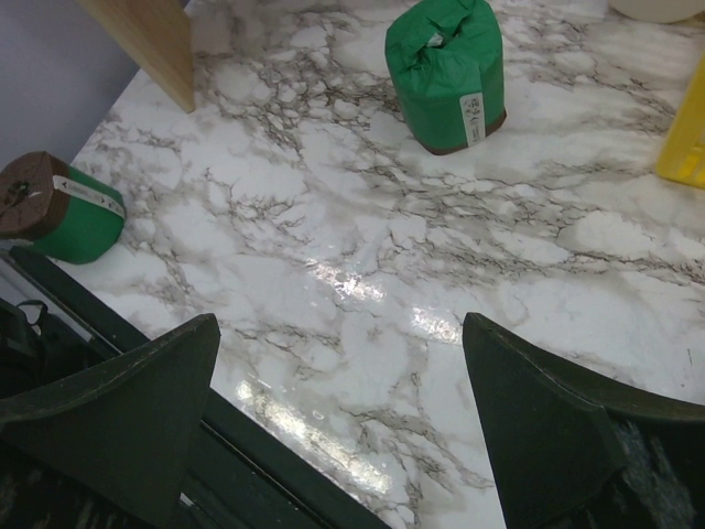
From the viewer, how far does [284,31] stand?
623 mm

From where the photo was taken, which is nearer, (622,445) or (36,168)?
(622,445)

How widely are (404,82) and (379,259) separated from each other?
0.18 m

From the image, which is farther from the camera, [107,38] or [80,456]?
[107,38]

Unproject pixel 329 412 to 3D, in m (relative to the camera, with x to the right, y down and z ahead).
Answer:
(-0.025, 0.144, 0.428)

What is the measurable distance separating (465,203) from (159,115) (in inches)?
18.81

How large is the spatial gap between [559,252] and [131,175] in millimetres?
568

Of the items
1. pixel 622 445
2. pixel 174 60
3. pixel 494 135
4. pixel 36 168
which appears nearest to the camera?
pixel 622 445

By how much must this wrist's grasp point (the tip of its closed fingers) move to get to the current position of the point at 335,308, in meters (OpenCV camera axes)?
(-0.015, 0.024, 0.313)

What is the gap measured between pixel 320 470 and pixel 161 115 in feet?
1.78

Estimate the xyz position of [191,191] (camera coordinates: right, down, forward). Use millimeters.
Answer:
(-219, -101, 575)

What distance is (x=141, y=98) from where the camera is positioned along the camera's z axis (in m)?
0.67

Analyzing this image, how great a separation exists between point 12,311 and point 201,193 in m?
0.24

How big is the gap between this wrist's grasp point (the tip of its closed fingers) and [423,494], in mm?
302

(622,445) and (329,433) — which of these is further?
(329,433)

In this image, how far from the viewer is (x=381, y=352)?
0.43 meters

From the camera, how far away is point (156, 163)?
610 mm

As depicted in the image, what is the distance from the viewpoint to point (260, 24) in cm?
64.3

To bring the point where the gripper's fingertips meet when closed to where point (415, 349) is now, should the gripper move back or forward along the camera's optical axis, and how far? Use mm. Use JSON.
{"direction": "forward", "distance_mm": 275}

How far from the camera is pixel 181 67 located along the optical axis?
0.62m

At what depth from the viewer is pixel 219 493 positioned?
1.422 ft

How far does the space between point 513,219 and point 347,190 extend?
7.38 inches

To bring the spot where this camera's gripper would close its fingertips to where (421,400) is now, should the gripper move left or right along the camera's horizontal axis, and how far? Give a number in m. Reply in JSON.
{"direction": "right", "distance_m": 0.068}

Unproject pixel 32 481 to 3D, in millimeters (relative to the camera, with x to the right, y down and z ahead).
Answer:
(-48, 32, 63)

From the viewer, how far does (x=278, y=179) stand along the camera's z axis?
1.769 feet

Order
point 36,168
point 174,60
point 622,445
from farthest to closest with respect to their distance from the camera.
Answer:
point 174,60
point 36,168
point 622,445

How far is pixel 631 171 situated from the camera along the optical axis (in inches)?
16.52
